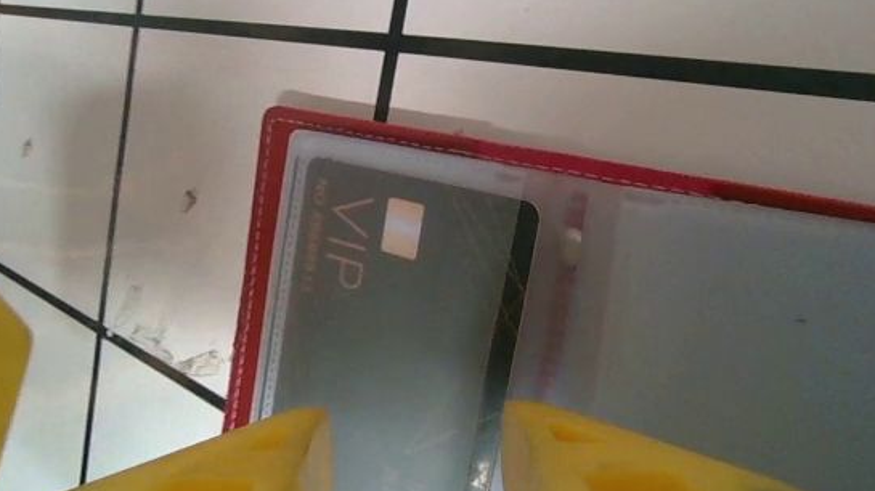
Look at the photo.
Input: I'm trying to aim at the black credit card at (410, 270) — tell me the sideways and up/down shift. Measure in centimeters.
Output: left 0.0, up 0.5
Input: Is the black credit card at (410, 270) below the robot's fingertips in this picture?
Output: no
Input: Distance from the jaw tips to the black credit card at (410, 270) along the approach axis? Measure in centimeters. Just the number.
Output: 3.8
